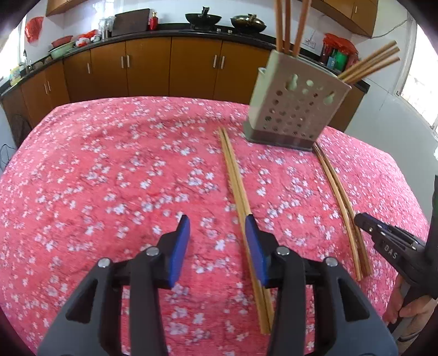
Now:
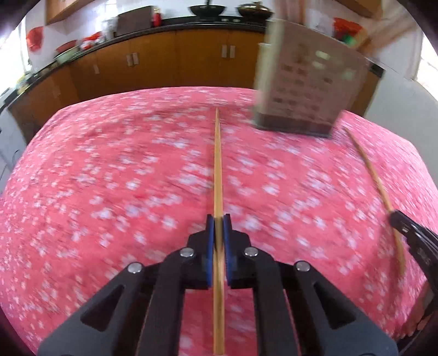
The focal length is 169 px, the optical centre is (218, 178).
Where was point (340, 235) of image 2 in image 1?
[318, 229]
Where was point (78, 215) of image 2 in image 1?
[92, 211]
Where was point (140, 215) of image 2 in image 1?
[156, 211]
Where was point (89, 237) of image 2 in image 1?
[105, 230]
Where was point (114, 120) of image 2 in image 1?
[119, 124]
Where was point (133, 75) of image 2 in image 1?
[124, 77]
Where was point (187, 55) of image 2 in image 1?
[179, 62]
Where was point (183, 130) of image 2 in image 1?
[186, 139]
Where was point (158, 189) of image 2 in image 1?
[170, 189]
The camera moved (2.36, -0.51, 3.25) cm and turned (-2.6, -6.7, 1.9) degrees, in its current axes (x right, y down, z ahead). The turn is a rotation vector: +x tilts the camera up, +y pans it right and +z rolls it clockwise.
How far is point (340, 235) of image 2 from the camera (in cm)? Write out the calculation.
Match in image 1: (318, 229)
Lens distortion: too large to triangulate
Depth ≈ 12.1 cm
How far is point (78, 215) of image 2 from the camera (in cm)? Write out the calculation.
Match in image 1: (92, 211)
Lens distortion: too large to triangulate
Depth ≈ 12.0 cm
